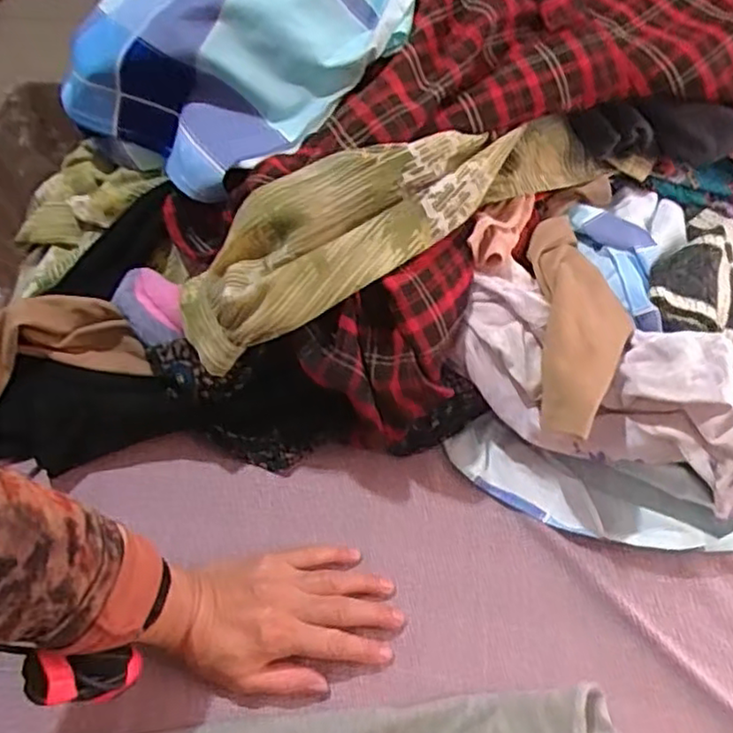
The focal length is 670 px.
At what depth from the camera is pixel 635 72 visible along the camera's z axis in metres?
0.556

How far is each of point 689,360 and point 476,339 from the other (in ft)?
0.509

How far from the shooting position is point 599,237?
600 millimetres

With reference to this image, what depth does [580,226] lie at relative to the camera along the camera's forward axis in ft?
2.003

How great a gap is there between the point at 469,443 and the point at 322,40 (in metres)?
0.365

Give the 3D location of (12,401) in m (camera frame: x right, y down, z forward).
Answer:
(-0.297, 0.030, 0.571)

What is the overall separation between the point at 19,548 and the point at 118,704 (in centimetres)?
20.7

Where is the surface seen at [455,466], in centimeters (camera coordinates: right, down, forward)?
(7.6, 8.5, 56.9)

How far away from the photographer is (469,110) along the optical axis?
540 millimetres

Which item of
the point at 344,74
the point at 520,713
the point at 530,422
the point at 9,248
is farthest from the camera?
the point at 9,248

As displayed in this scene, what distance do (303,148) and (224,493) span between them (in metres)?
0.300

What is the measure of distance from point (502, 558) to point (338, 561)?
13.0 centimetres

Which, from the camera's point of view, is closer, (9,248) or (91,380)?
(91,380)

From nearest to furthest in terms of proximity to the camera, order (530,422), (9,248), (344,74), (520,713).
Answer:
(520,713)
(530,422)
(344,74)
(9,248)

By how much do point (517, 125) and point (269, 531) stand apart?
39.2 centimetres

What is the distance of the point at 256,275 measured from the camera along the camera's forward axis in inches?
20.06

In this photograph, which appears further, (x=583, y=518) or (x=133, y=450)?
(x=133, y=450)

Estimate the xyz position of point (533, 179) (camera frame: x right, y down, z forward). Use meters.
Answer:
(0.150, -0.168, 0.601)

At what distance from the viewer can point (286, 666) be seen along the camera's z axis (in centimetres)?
48.8

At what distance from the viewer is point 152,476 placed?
0.588 metres

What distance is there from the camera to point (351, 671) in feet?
1.625

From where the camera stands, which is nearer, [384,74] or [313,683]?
[313,683]

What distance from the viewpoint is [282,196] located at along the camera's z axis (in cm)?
49.8
